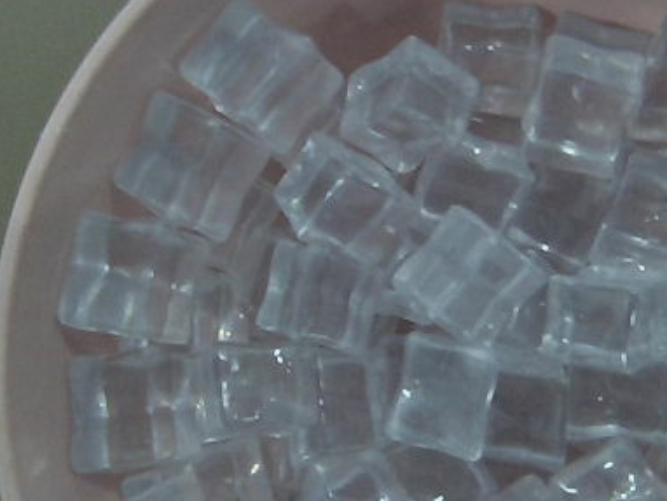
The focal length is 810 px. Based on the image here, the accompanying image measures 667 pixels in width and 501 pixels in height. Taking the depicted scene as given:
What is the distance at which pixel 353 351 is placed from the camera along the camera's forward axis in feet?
0.636

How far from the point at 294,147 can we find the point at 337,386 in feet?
0.190

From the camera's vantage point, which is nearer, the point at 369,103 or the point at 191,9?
the point at 191,9

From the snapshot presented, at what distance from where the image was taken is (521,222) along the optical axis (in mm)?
196

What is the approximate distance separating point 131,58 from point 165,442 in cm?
8.4

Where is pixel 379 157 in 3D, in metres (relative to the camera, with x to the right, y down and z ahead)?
(0.011, -0.022, 0.196)

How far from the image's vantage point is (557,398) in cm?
19.0

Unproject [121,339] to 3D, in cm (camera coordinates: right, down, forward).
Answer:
(-4.8, 2.0, 18.4)

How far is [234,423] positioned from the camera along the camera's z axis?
0.187 metres

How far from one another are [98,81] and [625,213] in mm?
123

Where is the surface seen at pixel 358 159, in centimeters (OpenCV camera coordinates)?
(0.6, -2.2, 19.4)

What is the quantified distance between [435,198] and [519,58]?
0.039m

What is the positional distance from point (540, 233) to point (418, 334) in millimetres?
39

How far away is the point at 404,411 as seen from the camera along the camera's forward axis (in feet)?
0.623

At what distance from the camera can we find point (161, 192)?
0.599ft

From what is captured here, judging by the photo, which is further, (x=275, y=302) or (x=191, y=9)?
(x=275, y=302)

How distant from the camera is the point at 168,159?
0.184 m

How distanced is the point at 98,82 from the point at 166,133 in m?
0.021

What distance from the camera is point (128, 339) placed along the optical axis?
184 mm

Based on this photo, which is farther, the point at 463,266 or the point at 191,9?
the point at 463,266

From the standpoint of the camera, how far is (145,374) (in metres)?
0.183
